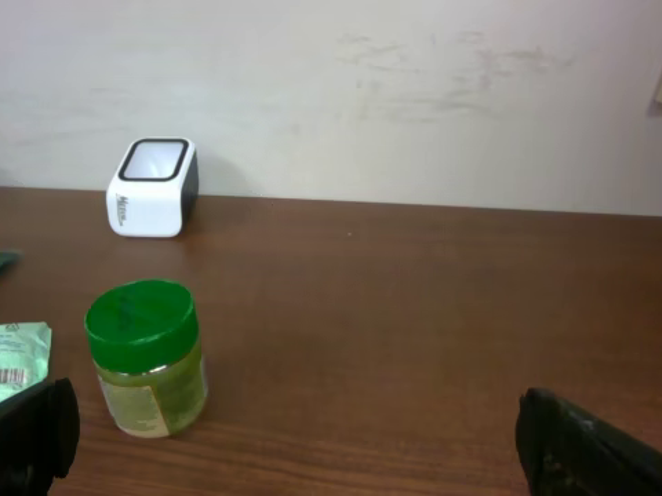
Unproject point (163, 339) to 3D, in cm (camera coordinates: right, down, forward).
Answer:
(-9.5, 5.2, 24.5)

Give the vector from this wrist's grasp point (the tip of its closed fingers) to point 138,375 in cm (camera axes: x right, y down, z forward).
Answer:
(-10.1, 3.9, 15.2)

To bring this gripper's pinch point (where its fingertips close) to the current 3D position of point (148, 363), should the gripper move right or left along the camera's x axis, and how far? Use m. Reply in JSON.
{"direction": "left", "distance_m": 0.094}

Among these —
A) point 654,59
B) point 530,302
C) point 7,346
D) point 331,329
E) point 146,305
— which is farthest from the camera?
point 654,59

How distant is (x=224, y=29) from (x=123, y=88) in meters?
0.16

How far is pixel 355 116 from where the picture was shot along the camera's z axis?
0.58 m

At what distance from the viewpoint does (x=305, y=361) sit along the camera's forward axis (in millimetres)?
353

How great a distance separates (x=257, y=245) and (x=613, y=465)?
1.525 feet

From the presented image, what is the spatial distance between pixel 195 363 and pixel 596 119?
1.813 ft

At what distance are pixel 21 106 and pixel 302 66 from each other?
0.41m

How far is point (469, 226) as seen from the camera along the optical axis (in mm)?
579

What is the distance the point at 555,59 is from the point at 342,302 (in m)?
0.39

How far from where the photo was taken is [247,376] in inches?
13.21

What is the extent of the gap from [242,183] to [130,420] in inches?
16.53

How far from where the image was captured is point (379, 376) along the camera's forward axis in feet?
1.13

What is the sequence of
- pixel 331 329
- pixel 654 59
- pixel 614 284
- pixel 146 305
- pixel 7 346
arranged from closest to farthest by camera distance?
pixel 146 305 < pixel 7 346 < pixel 331 329 < pixel 614 284 < pixel 654 59

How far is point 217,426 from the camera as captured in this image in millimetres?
294

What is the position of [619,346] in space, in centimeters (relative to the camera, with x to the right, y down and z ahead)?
(23.5, 8.1, 38.9)

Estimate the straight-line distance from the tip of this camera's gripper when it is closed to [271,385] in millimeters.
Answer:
247

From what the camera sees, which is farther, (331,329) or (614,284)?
(614,284)

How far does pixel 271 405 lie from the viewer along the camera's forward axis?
1.026 feet

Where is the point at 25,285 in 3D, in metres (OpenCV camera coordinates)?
(-0.312, 0.039, 0.426)

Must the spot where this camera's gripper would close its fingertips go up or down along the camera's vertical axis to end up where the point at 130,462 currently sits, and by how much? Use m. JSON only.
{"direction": "down", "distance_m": 0.099}

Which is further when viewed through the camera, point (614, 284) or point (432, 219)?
point (432, 219)

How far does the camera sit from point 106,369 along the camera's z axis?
248mm

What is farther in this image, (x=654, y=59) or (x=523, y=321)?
(x=654, y=59)

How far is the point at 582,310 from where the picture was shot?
0.43 meters
